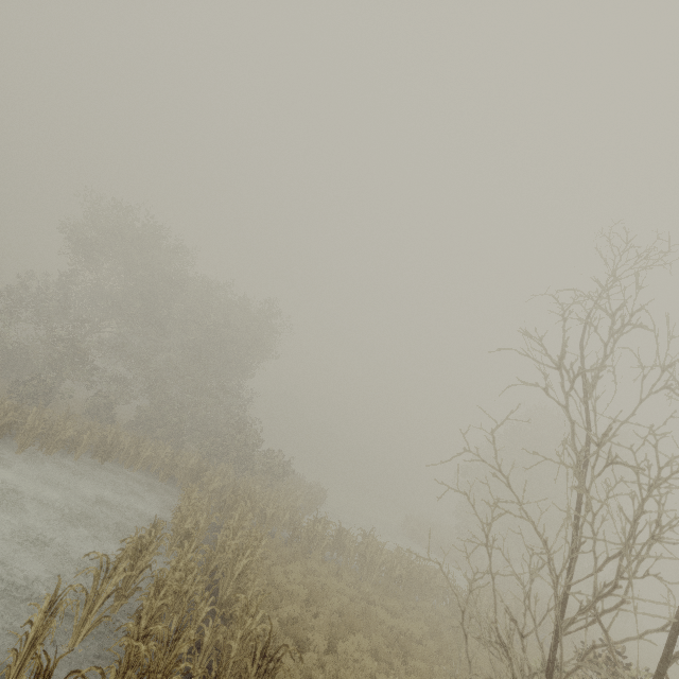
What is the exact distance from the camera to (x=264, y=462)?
25.4 metres

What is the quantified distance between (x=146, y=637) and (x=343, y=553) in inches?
562

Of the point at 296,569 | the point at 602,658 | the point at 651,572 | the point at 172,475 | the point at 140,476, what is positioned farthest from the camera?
the point at 651,572

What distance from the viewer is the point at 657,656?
79.6ft

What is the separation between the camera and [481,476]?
111 feet

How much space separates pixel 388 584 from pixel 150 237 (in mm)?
29963

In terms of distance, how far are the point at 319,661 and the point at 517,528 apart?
3447cm

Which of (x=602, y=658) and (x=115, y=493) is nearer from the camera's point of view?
(x=602, y=658)

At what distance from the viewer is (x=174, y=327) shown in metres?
28.6

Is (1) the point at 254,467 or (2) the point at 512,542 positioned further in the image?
(2) the point at 512,542

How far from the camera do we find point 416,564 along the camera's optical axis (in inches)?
644

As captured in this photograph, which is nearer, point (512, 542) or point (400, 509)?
point (512, 542)

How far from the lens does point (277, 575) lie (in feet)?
39.7

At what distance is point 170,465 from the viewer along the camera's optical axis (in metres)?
19.2

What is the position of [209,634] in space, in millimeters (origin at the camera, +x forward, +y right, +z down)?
(6527, -2499, 5681)

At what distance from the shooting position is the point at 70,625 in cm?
682

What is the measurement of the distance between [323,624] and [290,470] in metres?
18.5

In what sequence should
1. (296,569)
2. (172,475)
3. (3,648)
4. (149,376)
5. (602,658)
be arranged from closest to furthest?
(3,648) → (602,658) → (296,569) → (172,475) → (149,376)

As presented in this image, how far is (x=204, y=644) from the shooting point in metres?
6.75
